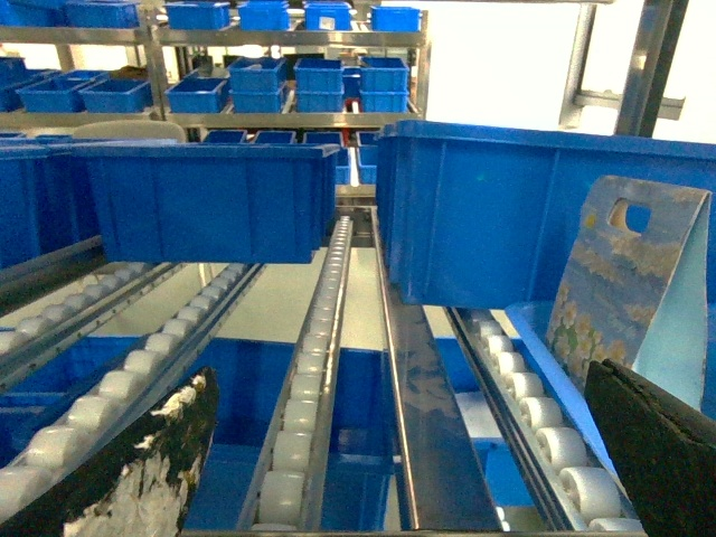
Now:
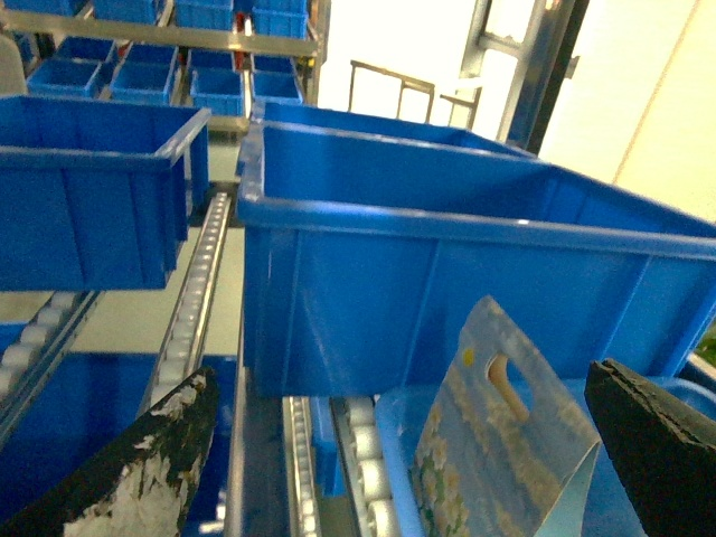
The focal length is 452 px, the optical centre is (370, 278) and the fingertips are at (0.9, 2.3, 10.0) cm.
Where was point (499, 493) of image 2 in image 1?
[628, 297]
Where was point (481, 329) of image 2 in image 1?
[600, 194]
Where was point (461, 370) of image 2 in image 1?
[584, 235]
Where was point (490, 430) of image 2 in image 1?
[616, 258]
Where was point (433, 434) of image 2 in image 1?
[562, 305]
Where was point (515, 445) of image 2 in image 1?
[639, 251]
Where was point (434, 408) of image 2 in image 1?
[562, 285]
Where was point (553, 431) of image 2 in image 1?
[670, 214]
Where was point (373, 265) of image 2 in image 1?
[500, 176]
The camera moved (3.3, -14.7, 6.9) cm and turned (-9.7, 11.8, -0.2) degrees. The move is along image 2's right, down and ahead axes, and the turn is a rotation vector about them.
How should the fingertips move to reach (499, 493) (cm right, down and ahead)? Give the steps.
In image 1: (628, 297)
Lens distortion: small
Corrected for the turn = (628, 297) rotated by (9.7, -11.8, 0.2) degrees = (517, 222)
Parallax in y = 222 - 493 = -271 px
Pixels from centre = 222 - 278 = -56 px
Depth = (focal length * move down - pixels from centre * move ahead) / parallax = (452 * (-14.7) - (-56) * 6.9) / (-271) = (-6644.4 - (-386.4)) / (-271) = -6258 / (-271) = 23.1 cm
Right of the camera: about 6.7 cm
Down from the camera: about 11.1 cm
From the fingertips = (right, down, depth) - fingertips = (6.7, 11.1, 23.1) - (0.9, 2.3, 10.0) = (5.8, 8.8, 13.1) cm
Would closing now pinch that exact spot? no
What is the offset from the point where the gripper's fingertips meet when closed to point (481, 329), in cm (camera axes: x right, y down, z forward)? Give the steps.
In image 1: (600, 194)
Lens distortion: small
Corrected for the turn = (600, 194) rotated by (9.7, -11.8, 0.2) degrees = (500, 122)
Parallax in y = 122 - 329 = -207 px
Pixels from centre = 122 - 278 = -156 px
Depth = (focal length * move down - pixels from centre * move ahead) / parallax = (452 * (-14.7) - (-156) * 6.9) / (-207) = (-6644.4 - (-1076.4)) / (-207) = -5568 / (-207) = 26.9 cm
Right of the camera = (x - centre x) * depth / focal length = (481 - 370) * 26.9 / 452 = 6.6 cm
Down from the camera = (y - centre y) * depth / focal length = (329 - 278) * 26.9 / 452 = 3.0 cm
From the fingertips = (right, down, depth) - fingertips = (6.6, 3.0, 26.9) - (0.9, 2.3, 10.0) = (5.7, 0.7, 16.9) cm
Would closing now pinch that exact spot? no
